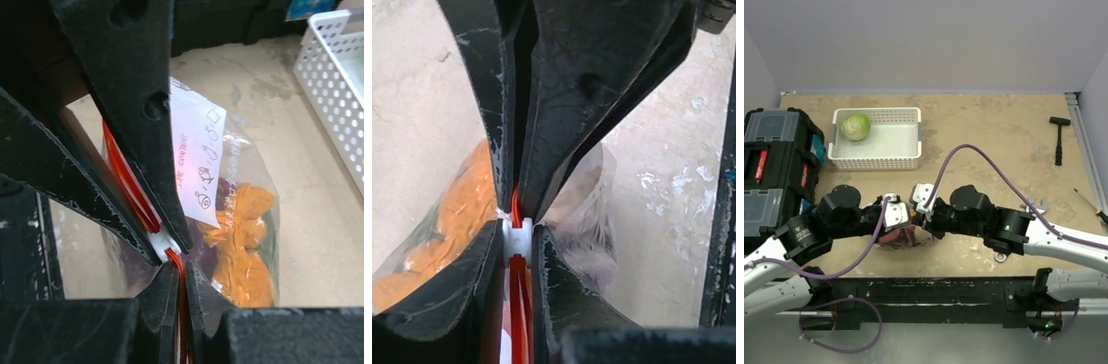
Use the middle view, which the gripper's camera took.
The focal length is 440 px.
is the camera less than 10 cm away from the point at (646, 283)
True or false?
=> False.
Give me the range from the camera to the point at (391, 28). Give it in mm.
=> 428 mm from the camera.
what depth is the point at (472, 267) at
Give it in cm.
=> Depth: 10 cm.
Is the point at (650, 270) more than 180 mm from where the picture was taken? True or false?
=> True.
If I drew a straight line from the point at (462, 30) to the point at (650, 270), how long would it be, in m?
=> Roughly 0.28 m in a straight line.
